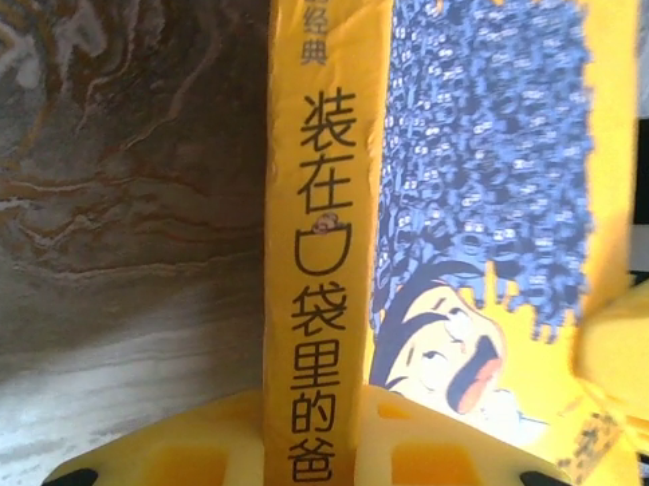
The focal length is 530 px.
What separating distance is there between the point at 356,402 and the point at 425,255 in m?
0.06

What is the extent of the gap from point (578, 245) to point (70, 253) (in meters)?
0.12

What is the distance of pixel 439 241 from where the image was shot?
12.0 cm

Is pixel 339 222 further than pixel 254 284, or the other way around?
pixel 254 284

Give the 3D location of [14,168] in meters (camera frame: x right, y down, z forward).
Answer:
(-0.050, -0.012, 0.081)

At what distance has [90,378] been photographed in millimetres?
104

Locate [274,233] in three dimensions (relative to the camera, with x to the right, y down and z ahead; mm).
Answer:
(-6, -1, 62)

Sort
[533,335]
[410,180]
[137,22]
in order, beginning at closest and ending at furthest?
[137,22], [410,180], [533,335]

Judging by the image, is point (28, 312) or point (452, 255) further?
point (452, 255)

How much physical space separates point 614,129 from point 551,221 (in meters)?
0.04

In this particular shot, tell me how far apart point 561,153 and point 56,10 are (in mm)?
118

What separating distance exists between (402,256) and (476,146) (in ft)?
0.11

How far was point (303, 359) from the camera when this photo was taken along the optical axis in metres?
0.07

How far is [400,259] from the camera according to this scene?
11.5cm

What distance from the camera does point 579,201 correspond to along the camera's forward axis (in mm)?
141

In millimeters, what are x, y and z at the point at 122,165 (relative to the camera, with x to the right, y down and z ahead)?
(-38, -14, 96)

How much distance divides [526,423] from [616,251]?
5.5 cm

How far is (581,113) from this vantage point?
0.14 metres

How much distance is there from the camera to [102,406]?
0.11 m

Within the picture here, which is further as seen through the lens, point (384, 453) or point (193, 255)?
point (193, 255)

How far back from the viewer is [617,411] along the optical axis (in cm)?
14.7

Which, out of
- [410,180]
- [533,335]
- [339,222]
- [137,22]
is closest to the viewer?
[339,222]

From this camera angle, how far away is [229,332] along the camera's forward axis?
13.2 cm
